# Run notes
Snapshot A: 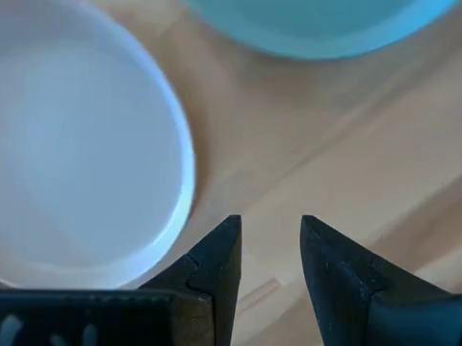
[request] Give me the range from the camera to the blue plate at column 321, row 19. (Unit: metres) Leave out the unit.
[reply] 0.169
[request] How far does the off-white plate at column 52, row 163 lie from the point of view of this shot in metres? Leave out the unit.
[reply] 0.211
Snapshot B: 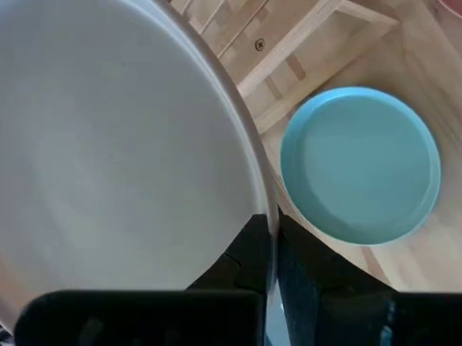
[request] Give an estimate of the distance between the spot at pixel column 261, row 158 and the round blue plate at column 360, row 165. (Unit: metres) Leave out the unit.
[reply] 0.303
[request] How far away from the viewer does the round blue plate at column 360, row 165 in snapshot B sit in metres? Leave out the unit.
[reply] 0.361
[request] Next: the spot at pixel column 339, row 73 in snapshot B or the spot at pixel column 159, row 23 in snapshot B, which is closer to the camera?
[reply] spot at pixel column 159, row 23 in snapshot B
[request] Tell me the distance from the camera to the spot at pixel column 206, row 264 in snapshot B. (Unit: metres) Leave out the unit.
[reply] 0.133
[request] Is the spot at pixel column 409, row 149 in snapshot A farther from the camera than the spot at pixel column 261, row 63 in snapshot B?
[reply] No.
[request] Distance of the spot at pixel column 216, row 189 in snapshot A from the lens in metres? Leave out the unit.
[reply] 0.205
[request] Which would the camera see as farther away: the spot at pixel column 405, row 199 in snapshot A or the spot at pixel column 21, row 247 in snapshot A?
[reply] spot at pixel column 21, row 247 in snapshot A
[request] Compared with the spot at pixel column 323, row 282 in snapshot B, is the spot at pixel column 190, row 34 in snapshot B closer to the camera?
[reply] No.
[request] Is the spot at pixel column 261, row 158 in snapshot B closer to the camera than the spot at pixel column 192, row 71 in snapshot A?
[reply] Yes.
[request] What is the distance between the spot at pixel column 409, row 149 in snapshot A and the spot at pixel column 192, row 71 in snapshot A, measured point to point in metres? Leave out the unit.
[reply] 0.141
